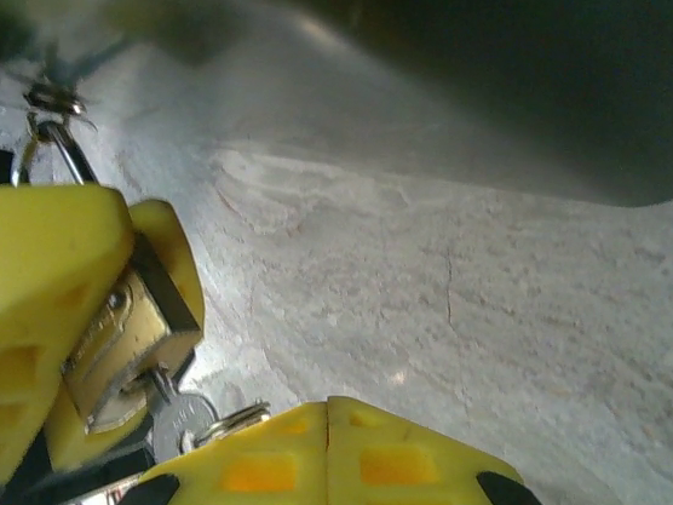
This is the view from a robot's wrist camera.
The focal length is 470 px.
<question>Give me the depth of the spot at pixel (469,218).
(A) 127 millimeters
(B) 87 millimeters</question>
<answer>A</answer>
<question>How far from the camera would you say the spot at pixel (525,325) is?
(A) 193 millimeters
(B) 117 millimeters</question>
<answer>B</answer>
<question>Estimate the distance between the camera and the spot at pixel (153,147).
(A) 148 millimeters
(B) 312 millimeters</question>
<answer>B</answer>
<question>Need depth of the spot at pixel (47,384) from the camera.
(A) 40 millimeters
(B) 86 millimeters</question>
<answer>B</answer>
<question>Does the gap between the lens and the spot at pixel (4,392) exceed 41 millimeters?
(A) Yes
(B) No</question>
<answer>A</answer>
<question>Say the depth of the spot at pixel (281,251).
(A) 199 millimeters
(B) 97 millimeters</question>
<answer>A</answer>
